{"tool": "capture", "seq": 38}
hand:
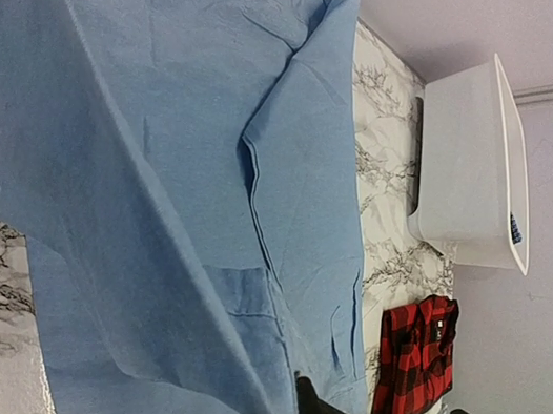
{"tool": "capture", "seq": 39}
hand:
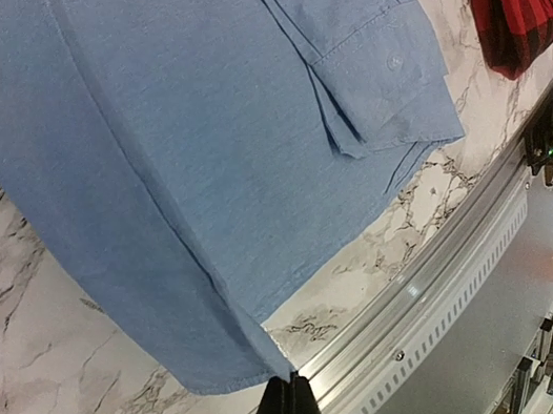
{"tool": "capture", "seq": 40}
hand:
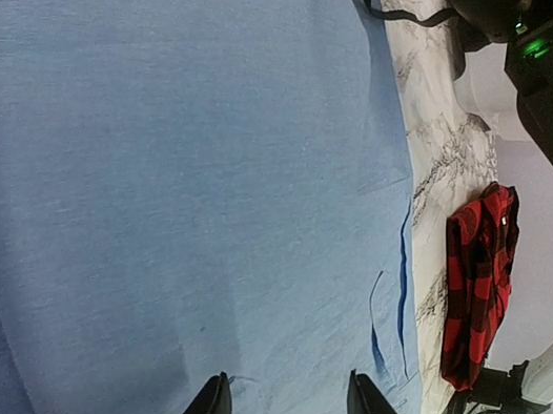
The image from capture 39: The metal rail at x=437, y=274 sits 29 cm from the camera.
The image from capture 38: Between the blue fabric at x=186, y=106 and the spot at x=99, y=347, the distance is 19 cm.
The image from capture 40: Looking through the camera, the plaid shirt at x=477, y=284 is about 31 cm away.
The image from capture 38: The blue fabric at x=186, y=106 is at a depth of 27 cm.
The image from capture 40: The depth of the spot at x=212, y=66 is 12 cm.
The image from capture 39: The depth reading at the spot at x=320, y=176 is 20 cm.
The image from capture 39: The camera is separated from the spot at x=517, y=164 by 35 cm.
